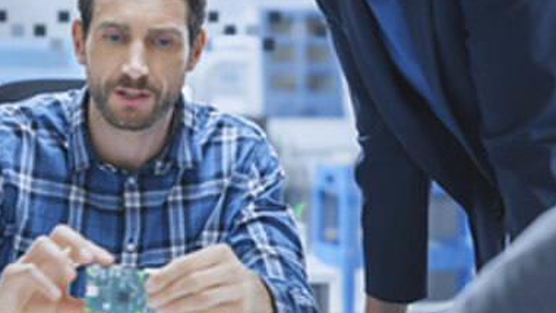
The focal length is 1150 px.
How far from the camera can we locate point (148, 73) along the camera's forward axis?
1891 millimetres

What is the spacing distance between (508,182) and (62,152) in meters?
0.76

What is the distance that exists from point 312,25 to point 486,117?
3.27m

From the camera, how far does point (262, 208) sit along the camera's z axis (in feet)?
6.40

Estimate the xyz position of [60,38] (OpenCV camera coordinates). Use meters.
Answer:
(-0.78, -0.42, 4.10)

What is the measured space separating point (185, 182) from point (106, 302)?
58 centimetres

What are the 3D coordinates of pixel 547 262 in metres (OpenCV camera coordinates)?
(0.20, 0.08, 0.87)

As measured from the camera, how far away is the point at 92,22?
1926mm

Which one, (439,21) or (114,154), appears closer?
(439,21)

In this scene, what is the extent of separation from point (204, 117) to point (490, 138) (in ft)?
2.13

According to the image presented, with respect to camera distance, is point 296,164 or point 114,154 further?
point 296,164

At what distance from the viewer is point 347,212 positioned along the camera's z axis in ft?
17.3

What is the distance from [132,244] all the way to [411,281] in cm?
46

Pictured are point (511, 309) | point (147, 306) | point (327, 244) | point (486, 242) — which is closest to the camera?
point (511, 309)

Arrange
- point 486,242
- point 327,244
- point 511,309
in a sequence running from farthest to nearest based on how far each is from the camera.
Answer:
point 327,244 > point 486,242 > point 511,309

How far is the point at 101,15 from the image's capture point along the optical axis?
1902 millimetres

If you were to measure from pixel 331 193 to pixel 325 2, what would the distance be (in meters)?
3.68

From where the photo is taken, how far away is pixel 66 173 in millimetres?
1921

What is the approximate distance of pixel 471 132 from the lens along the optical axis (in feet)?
5.67

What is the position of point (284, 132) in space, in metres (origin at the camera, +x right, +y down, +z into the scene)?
(0.03, -0.12, 6.06)

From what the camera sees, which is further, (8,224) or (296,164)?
(296,164)

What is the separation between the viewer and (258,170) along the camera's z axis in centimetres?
200

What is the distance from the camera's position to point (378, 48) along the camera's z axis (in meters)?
1.83
